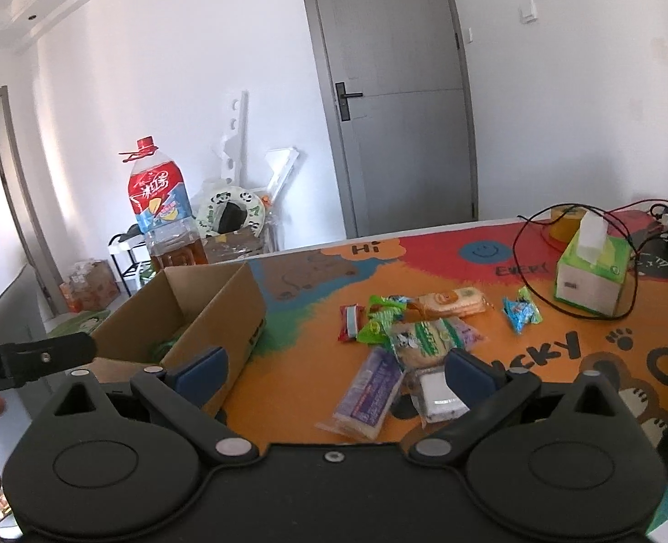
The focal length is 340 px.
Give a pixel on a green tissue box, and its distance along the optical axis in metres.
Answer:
(594, 273), 0.328 metres

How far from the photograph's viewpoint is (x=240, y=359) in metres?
0.379

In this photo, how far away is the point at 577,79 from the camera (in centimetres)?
74.9

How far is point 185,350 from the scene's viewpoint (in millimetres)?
285

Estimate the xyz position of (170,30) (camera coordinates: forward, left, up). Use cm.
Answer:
(152.9, 101.8, 149.0)

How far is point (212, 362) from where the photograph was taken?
0.116 m

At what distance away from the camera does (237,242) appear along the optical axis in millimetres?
1845

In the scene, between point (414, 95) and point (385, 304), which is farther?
point (414, 95)

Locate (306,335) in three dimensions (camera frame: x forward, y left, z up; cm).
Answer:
(43.6, 3.6, -8.3)

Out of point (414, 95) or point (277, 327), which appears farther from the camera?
point (414, 95)

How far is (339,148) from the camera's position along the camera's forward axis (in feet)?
6.272

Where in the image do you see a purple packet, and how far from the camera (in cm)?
(371, 389), 29.6 cm

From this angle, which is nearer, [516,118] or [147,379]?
[147,379]

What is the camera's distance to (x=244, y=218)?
181.9cm

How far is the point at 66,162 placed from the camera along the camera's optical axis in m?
1.893

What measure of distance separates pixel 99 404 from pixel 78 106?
106.58 inches

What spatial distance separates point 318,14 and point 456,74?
876 mm

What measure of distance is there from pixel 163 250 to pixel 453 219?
1.918m

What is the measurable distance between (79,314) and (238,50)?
2.277 metres
